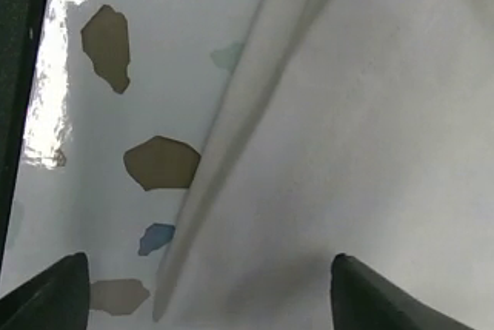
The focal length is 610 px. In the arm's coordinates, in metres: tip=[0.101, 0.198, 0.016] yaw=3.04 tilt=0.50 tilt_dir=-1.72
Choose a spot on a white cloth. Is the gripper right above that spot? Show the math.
White cloth: at (470, 119)
Spot straight below the gripper: (207, 248)
Gap right in the picture ≈ 0.065 m
Gap up in the picture ≈ 0.035 m
Picture right, in the arm's axes = (cos(yaw), sin(yaw)) = (cos(3.04), sin(3.04)) = (-0.995, 0.101)
Picture up, in the arm's axes = (-sin(yaw), cos(yaw)) = (-0.101, -0.995)
Move = gap right × picture right + gap up × picture up = 0.065 × (-0.995, 0.101) + 0.035 × (-0.101, -0.995) = (-0.068, -0.028) m
New position = tip + move = (0.101, 0.198) + (-0.068, -0.028) = (0.033, 0.170) m
Distance to move = √((-0.068)² + (-0.028)²) = 0.074 m
Lined up (within 0.02 m)? 0.074 ≥ 0.02, so no
